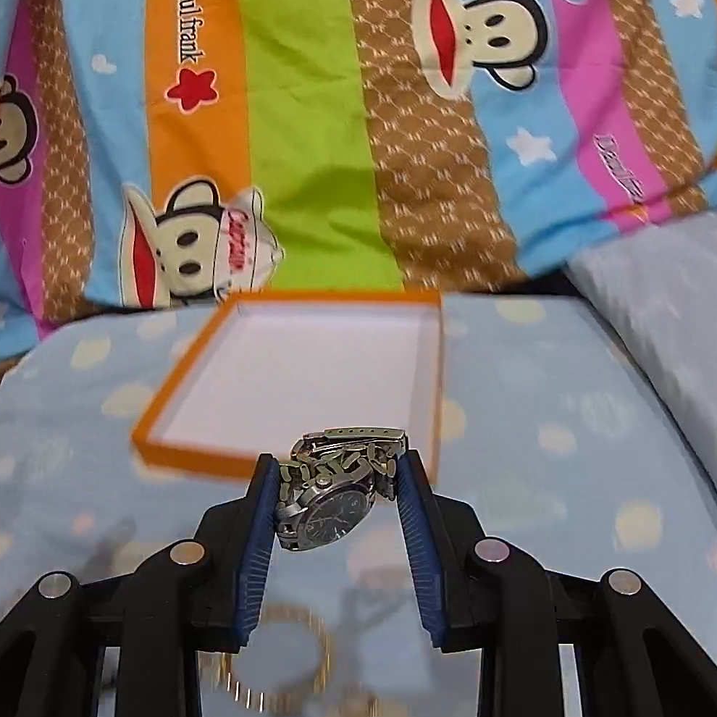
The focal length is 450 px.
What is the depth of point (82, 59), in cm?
43.1
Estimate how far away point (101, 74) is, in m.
0.445
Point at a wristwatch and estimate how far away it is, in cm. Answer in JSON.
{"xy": [334, 473], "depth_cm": 11.7}
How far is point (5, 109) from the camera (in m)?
0.486
